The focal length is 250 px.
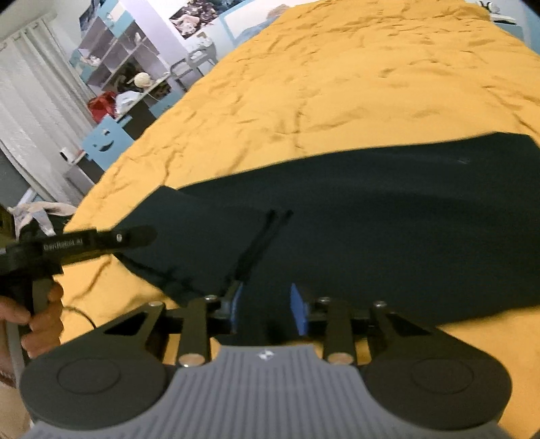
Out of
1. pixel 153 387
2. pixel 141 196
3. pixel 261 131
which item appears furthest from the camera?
pixel 141 196

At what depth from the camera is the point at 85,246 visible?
0.182 meters

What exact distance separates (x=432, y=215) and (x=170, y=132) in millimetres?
869

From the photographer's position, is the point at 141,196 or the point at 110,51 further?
the point at 110,51

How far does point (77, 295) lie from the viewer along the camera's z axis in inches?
13.86

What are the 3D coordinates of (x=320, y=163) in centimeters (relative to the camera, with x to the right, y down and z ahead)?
(6.5, -7.6, 28.8)

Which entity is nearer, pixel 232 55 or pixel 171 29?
pixel 232 55

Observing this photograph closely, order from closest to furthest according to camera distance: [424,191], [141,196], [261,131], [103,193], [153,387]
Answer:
[153,387] < [424,191] < [261,131] < [141,196] < [103,193]

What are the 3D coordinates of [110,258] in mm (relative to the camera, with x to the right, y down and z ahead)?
(-299, 58, 415)

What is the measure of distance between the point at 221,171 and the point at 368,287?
33.2 centimetres

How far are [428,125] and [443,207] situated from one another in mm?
141

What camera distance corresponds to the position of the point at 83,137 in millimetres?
2132

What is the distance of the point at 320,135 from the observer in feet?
1.138

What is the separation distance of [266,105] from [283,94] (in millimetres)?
56

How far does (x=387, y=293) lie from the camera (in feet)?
0.515

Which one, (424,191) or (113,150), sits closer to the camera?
(424,191)

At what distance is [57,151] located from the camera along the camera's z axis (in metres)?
1.880

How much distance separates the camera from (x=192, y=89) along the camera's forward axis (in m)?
1.050

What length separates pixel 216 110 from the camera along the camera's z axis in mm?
756

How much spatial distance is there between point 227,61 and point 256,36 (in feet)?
0.839

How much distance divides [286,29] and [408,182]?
4.348 feet

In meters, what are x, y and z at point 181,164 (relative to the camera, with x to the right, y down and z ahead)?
(-0.203, -0.150, 0.568)

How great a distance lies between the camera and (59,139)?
1883 mm
